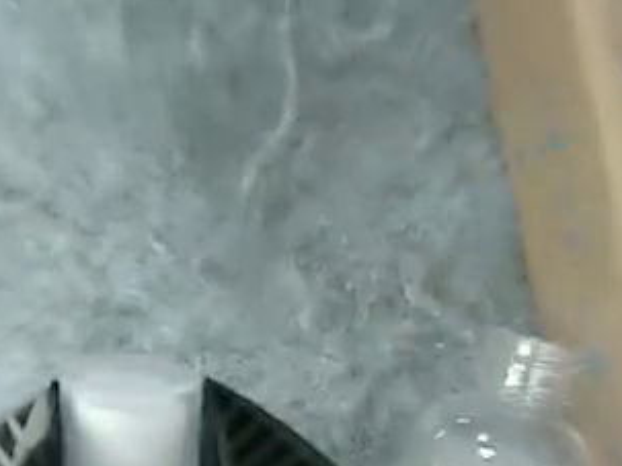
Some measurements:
### What distance separates point (526, 267) from the camera, in inches? Return JSON.
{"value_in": 8.1}

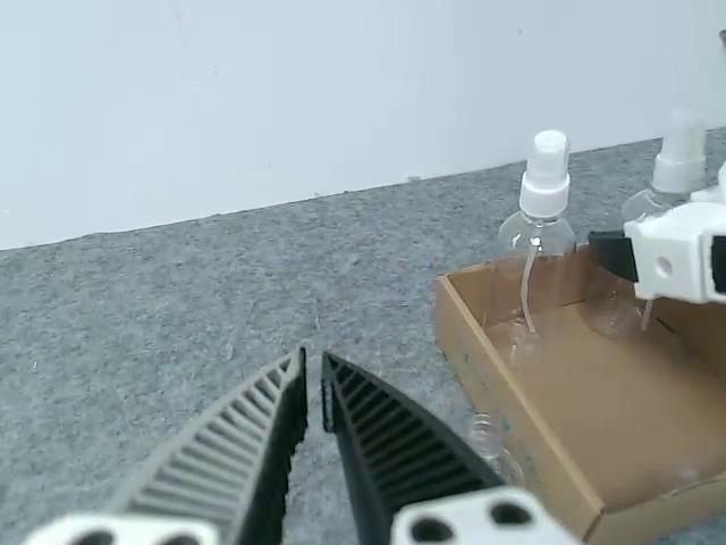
### What distance separates point (60, 203) from the camera, in inches? Return JSON.
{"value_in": 16.9}

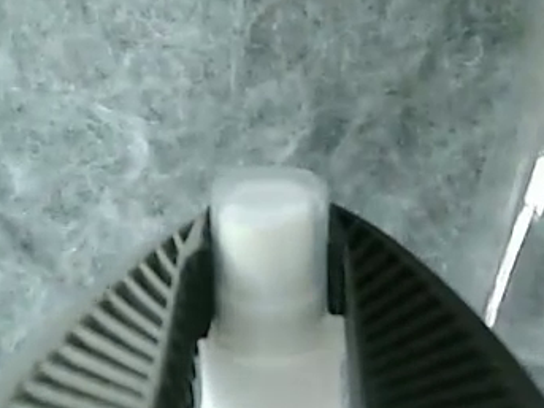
### What distance separates point (61, 86) from the camera, in inches? Return JSON.
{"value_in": 7.4}

